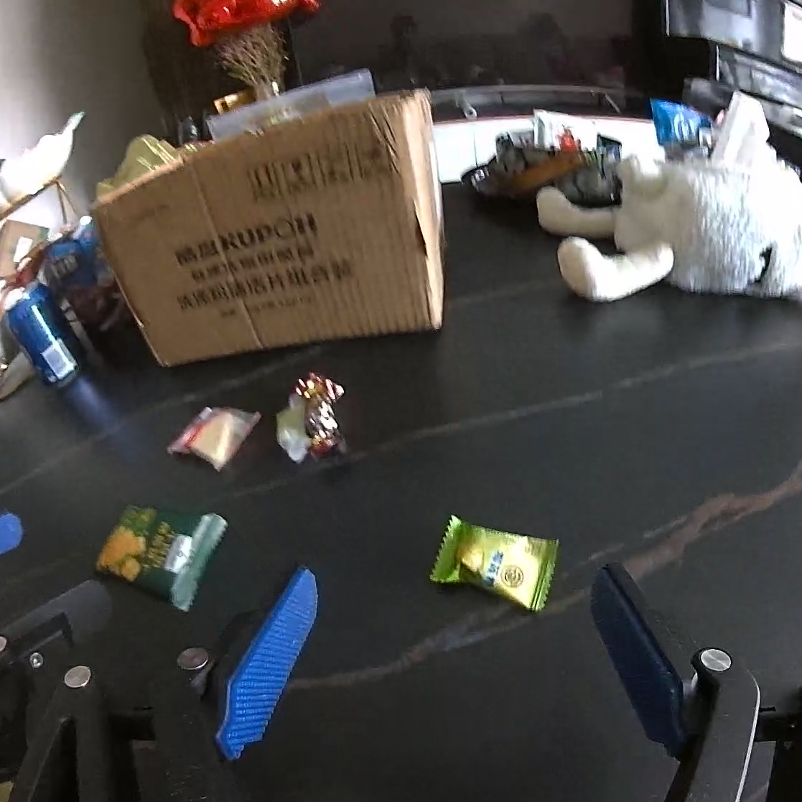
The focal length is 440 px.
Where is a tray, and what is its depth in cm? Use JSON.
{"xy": [555, 160], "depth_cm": 37.4}
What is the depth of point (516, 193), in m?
0.409
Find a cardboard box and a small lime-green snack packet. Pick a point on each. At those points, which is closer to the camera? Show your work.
Cardboard box: at (276, 240), depth ≈ 22.8 cm
Small lime-green snack packet: at (493, 561), depth ≈ 17.2 cm
Comparison: 17.2 < 22.8
Closer to the camera: small lime-green snack packet
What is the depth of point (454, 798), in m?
0.122
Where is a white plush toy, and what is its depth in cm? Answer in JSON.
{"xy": [719, 232], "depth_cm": 25.6}
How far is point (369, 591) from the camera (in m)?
0.180
